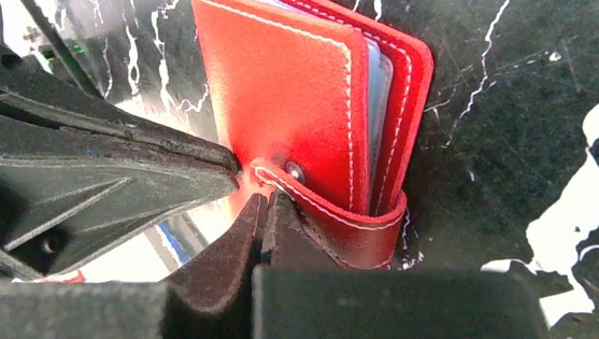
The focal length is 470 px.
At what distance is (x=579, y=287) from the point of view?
0.322 feet

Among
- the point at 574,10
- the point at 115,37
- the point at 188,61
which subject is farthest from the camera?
the point at 115,37

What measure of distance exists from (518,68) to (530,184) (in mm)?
25

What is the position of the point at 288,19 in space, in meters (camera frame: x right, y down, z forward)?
(-0.002, -0.034, 0.104)

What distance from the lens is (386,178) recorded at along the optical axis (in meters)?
0.122

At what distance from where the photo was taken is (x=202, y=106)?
0.664 ft

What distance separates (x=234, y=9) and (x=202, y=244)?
8.06 inches

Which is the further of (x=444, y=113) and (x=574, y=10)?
(x=444, y=113)

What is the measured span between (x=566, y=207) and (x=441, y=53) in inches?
1.57

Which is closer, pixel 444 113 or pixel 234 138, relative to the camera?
pixel 444 113

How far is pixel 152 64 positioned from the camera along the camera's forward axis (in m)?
0.228

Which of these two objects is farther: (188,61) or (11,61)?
(188,61)

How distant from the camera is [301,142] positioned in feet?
0.415

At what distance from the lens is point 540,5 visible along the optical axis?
0.080 metres

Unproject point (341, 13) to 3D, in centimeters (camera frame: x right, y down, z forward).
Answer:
(1.0, -3.8, 11.3)

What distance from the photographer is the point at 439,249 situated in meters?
0.126

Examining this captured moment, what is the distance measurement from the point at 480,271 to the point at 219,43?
0.370ft

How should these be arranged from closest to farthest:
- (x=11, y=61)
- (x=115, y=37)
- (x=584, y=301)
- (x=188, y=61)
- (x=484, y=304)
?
(x=484, y=304) → (x=584, y=301) → (x=11, y=61) → (x=188, y=61) → (x=115, y=37)

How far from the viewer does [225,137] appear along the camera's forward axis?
16.7 cm

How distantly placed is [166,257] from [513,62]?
1.096 feet

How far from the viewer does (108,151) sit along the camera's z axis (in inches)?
5.75

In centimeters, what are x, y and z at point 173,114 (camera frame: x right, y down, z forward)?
(-6.3, -2.8, 23.3)

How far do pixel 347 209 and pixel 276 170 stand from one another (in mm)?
25
